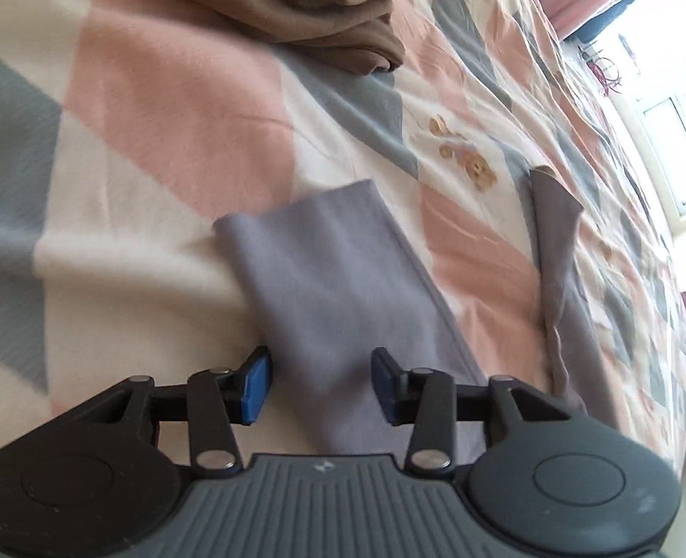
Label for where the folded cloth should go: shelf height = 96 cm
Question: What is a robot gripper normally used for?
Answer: Grasping and holding objects.

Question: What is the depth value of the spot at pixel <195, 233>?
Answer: 14 cm.

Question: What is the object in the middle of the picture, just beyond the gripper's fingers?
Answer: It is a piece of plain grey-purple fabric.

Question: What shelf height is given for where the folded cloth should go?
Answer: The shelf height given is 96 cm.

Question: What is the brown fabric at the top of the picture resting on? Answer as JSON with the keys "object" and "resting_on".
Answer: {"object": "brown fabric", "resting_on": "patterned sheet"}

